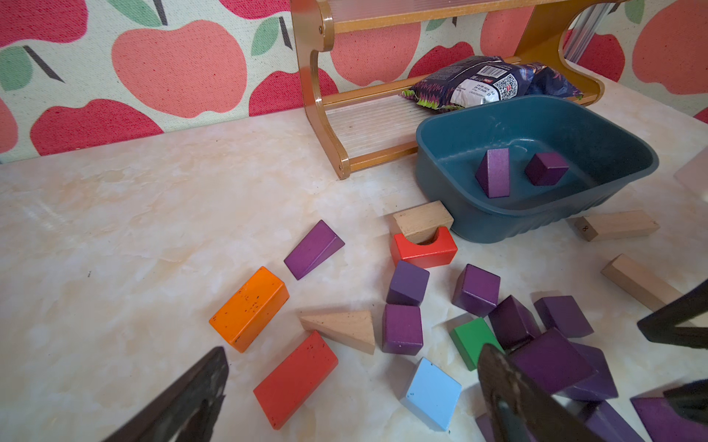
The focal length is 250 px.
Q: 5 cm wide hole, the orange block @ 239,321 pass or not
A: Yes
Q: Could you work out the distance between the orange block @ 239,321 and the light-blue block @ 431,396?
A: My estimate is 152 mm.
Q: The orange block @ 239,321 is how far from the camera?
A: Its depth is about 201 mm.
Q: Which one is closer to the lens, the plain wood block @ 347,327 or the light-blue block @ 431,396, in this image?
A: That's the light-blue block.
